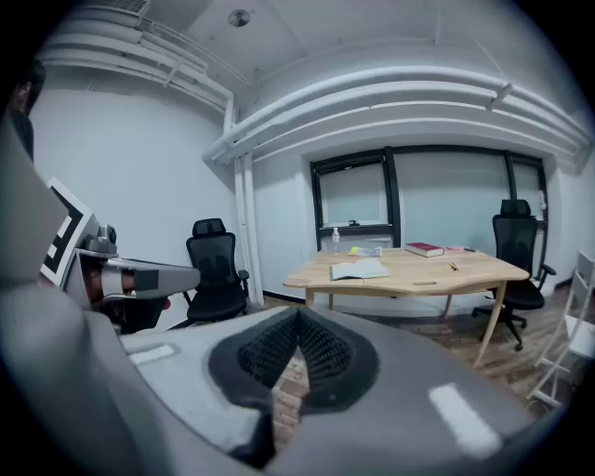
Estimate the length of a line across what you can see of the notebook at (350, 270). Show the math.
Actual span ≈ 29.5 cm
Edges: (330, 272), (383, 267)
Apparent span = √((383 − 330)² + (272 − 267)²) = 53 px
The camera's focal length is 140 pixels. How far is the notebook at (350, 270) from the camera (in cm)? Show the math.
Depth = focal length × actual span / apparent span = 140 × 29.5 / 53 = 77.9 cm
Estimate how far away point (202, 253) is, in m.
1.271
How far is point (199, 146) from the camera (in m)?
1.406
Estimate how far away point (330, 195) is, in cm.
170.4
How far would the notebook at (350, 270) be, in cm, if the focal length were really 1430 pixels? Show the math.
Depth = focal length × actual span / apparent span = 1430 × 29.5 / 53 = 795.9 cm
